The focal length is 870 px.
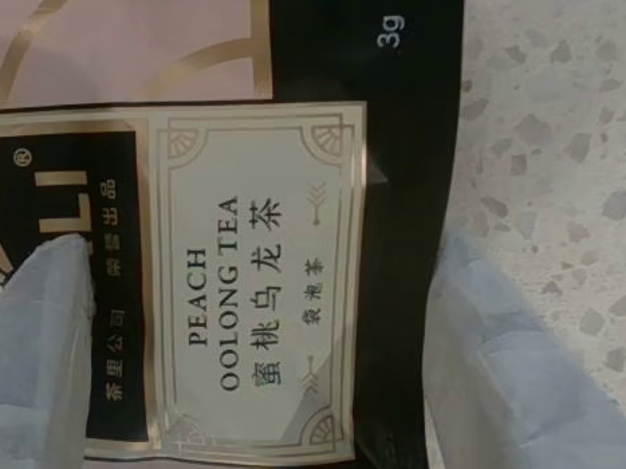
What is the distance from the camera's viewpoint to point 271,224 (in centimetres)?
12.4

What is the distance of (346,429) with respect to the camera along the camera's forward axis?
0.130 meters

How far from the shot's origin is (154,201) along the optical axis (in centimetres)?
12.3

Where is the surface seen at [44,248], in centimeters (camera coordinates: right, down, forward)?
(-3.9, 0.2, 12.4)

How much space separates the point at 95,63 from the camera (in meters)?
0.119

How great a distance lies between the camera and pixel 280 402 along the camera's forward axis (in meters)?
0.129

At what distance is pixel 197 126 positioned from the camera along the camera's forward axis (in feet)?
0.400

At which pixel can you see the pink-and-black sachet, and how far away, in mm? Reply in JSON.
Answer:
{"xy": [235, 156], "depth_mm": 122}

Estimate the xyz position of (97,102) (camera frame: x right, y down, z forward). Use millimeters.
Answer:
(-30, -18, 120)

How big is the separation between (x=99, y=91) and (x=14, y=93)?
0.012 m

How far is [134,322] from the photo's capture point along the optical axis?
0.127 meters

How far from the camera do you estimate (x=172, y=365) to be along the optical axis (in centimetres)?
12.8
